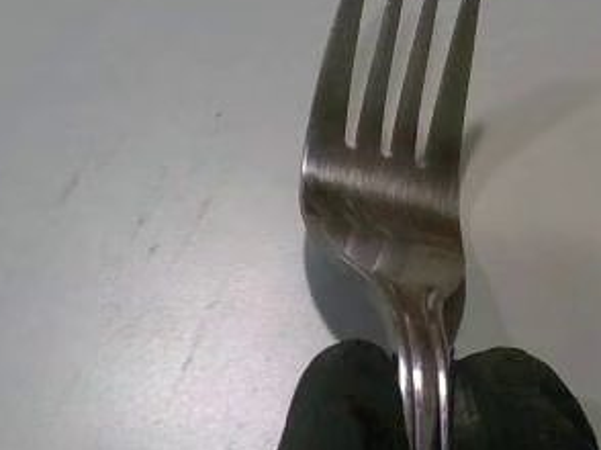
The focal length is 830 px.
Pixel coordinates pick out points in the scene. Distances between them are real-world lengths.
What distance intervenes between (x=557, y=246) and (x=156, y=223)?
0.201 ft

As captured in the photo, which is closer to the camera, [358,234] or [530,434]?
[530,434]

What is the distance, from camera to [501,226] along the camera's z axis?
0.416ft

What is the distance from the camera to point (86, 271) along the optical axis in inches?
4.89

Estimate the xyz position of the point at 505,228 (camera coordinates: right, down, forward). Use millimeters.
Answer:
(32, 1, 127)

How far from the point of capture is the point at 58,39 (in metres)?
0.15

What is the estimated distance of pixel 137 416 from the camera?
11.3cm

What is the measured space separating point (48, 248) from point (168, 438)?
0.04m

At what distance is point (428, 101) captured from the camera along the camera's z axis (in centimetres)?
12.9

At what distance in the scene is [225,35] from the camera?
14.8cm

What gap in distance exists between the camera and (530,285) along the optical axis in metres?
0.12

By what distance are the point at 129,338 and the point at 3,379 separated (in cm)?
1.8

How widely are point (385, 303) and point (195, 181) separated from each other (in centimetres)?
4.3

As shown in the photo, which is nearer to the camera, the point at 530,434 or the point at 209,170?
the point at 530,434

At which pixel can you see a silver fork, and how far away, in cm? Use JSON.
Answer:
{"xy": [405, 207], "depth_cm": 11.2}

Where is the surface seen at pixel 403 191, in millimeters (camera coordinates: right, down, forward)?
(14, -4, 114)

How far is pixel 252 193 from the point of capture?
0.13 m

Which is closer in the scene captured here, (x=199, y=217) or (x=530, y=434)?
(x=530, y=434)
